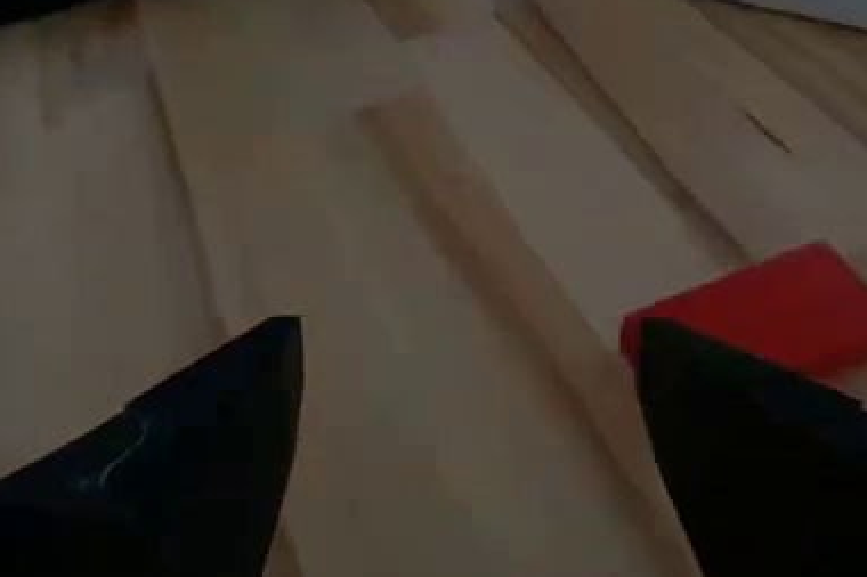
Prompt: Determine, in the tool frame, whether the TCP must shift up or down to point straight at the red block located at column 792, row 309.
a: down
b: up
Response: a

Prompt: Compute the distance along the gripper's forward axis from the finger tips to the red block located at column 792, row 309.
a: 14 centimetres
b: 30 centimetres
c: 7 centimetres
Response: c

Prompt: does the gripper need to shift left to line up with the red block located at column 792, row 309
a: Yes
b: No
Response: b

